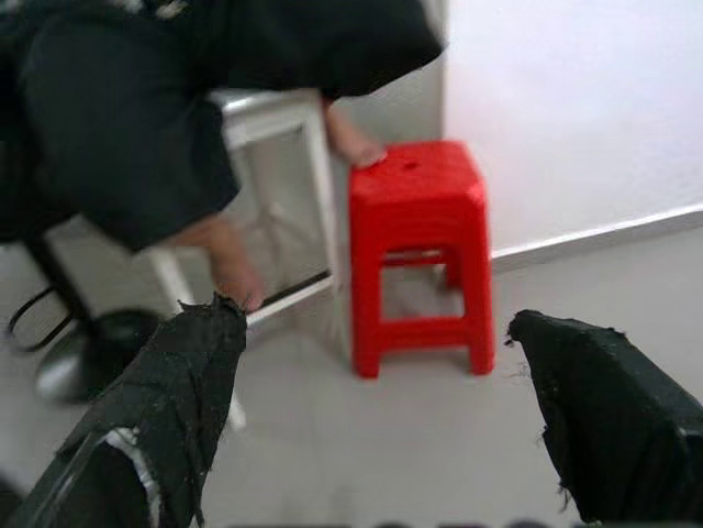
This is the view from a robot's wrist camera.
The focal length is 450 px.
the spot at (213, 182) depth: 57 centimetres
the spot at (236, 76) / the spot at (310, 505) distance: 74 centimetres
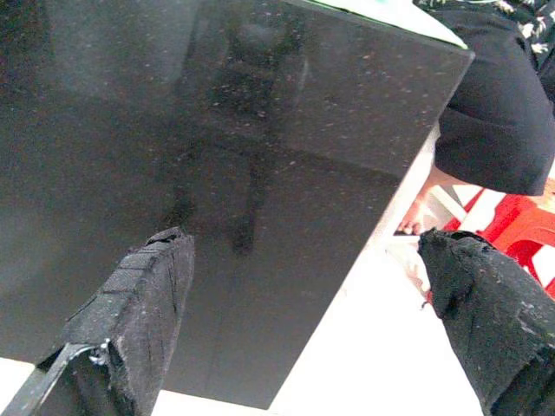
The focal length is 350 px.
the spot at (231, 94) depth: 32 centimetres
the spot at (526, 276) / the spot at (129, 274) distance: 8 centimetres
